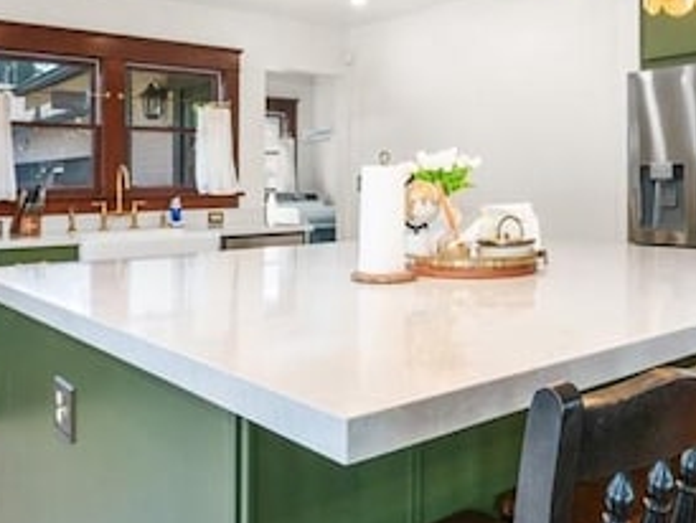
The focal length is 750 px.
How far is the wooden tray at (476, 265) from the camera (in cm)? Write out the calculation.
Endpoints: (411, 268), (540, 266)
Actual size ≈ 34.8 cm
Size in the image = √((540 − 411)² + (268 − 266)²) = 129 px
Distance = focal length × actual size ÷ size in the image = 750 × 34.8 ÷ 129 = 202.3 cm
